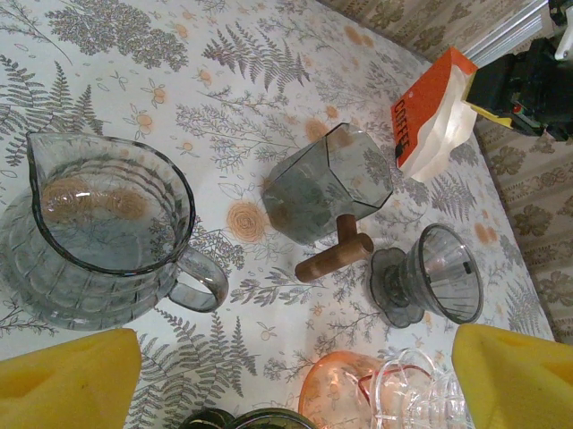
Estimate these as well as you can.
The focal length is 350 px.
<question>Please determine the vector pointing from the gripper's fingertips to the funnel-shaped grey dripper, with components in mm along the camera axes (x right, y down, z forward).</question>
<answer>(172, 44, 310)</answer>
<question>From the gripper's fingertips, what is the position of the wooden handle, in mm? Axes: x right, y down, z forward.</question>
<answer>(35, 2, 197)</answer>
